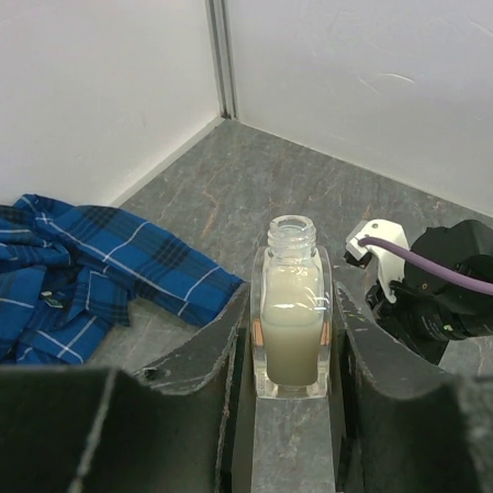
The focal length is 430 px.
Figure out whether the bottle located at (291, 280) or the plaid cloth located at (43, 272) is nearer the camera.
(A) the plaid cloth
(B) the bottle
B
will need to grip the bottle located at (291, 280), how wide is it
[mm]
20 millimeters.
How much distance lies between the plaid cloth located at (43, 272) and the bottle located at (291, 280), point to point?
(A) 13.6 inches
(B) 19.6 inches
B
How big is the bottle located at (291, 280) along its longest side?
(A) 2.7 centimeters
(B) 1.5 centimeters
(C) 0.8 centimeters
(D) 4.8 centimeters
D
